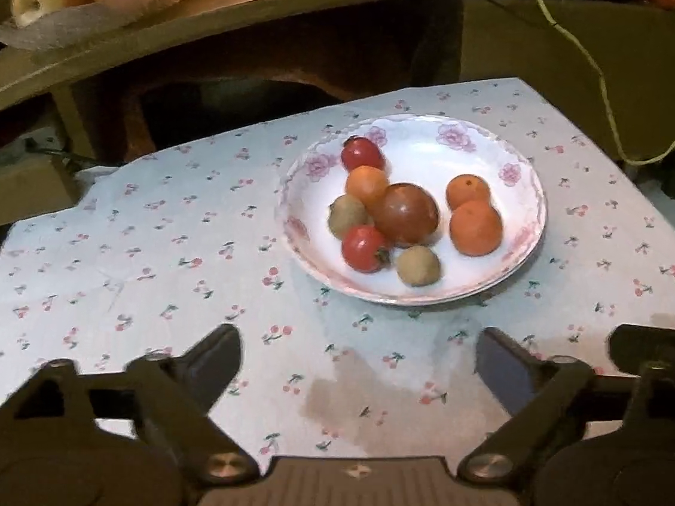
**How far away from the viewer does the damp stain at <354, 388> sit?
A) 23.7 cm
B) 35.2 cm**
A

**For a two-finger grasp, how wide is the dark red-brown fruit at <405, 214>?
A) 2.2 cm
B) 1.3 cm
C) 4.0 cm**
C

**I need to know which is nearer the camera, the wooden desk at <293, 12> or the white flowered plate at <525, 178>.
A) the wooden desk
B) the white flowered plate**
B

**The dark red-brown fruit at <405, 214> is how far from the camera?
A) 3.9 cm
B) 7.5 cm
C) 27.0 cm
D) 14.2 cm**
C

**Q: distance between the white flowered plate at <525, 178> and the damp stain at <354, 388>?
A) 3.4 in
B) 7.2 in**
B

